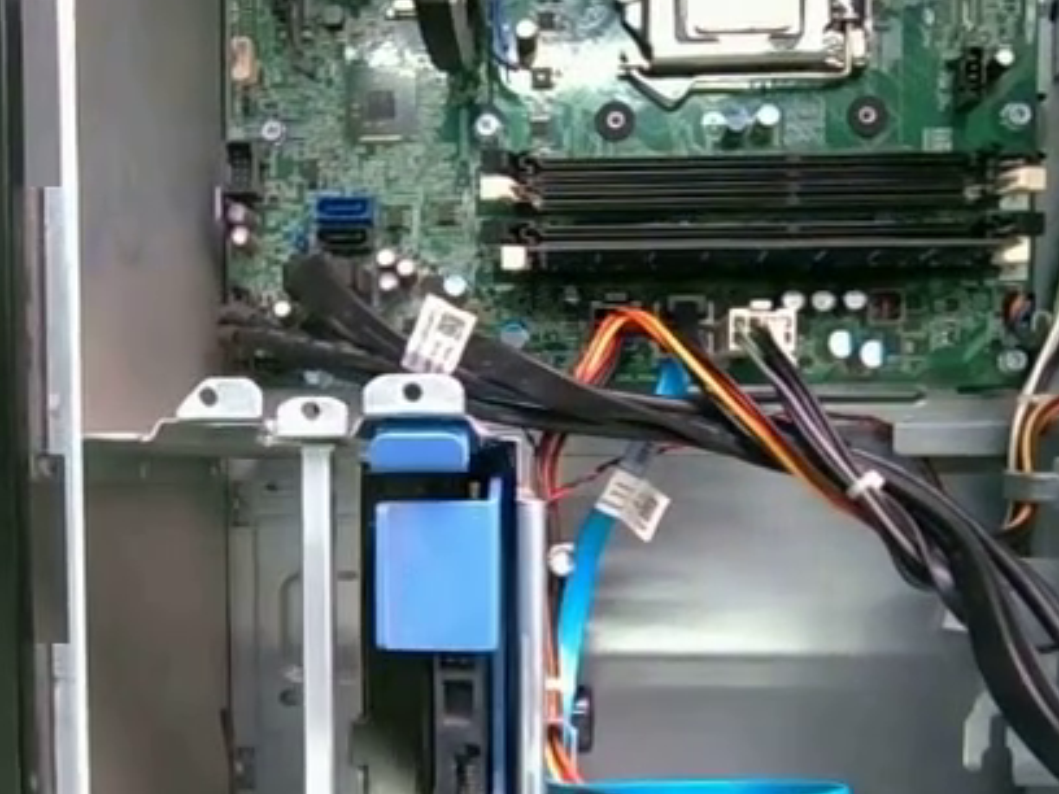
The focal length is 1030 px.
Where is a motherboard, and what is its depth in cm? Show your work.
Pixel: (725, 115)
Edges: (229, 144), (1036, 144)
Span in pixels = 1036 - 229 = 807 px
True span: about 24.1 cm
Distance from the camera = focal length * true span / span in pixels = 1030 * 24.1 / 807 = 30.8 cm
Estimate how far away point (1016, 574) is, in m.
0.239
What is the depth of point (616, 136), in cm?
30.9
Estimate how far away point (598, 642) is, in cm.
33.5
